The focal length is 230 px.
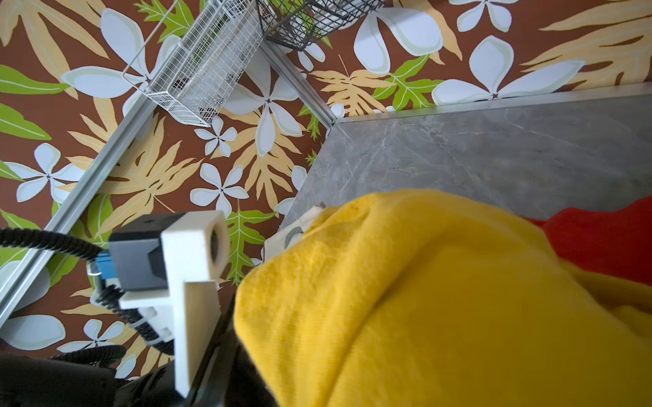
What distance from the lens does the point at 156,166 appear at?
524 millimetres

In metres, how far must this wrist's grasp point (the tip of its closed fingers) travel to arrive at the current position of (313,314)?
0.029

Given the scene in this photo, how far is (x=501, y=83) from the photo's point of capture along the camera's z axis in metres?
0.412

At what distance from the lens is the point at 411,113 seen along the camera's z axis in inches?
21.76

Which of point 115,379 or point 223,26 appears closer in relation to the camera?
point 115,379

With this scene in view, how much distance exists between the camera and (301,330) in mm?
71

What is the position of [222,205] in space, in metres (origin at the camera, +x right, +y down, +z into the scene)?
(-0.286, 0.010, 0.633)

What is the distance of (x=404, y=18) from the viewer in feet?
1.303

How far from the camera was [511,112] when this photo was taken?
0.387 meters

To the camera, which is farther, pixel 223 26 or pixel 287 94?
pixel 287 94

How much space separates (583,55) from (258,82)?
648mm

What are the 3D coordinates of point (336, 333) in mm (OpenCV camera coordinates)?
(3, 35, 65)

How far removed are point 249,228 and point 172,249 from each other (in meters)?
0.618

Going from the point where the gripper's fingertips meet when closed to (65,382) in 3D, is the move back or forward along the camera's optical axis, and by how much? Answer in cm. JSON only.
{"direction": "forward", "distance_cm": 2.5}

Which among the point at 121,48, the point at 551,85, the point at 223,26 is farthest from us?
the point at 223,26

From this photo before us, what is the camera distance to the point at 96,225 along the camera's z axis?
0.474 metres

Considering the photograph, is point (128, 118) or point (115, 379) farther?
point (128, 118)

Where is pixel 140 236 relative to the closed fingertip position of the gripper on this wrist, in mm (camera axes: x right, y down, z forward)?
(-80, -36, 6)

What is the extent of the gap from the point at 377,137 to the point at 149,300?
555 mm

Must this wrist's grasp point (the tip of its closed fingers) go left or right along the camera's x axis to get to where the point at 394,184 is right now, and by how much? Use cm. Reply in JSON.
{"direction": "right", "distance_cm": 14.6}

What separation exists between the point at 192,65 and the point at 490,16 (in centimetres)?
56.7

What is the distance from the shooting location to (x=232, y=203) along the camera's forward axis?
0.649 m

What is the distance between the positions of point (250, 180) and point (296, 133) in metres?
0.210

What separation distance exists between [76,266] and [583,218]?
832 mm

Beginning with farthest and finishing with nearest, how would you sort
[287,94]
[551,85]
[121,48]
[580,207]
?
[287,94], [121,48], [551,85], [580,207]

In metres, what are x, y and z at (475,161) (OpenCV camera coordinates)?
(0.258, -0.065, 0.391)

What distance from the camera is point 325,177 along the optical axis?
2.125ft
